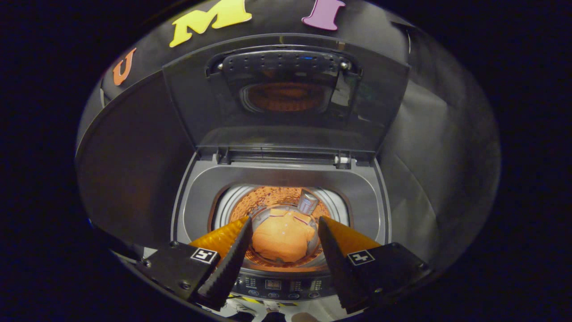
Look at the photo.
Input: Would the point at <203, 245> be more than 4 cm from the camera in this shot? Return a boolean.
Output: True
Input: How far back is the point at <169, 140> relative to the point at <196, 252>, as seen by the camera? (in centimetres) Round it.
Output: 17
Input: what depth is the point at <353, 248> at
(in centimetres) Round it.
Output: 8
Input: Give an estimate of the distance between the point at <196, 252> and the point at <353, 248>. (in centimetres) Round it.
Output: 11
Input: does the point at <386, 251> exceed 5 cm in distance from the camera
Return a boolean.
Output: True
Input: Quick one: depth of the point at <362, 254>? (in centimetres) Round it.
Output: 7
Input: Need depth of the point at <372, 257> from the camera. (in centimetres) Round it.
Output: 6
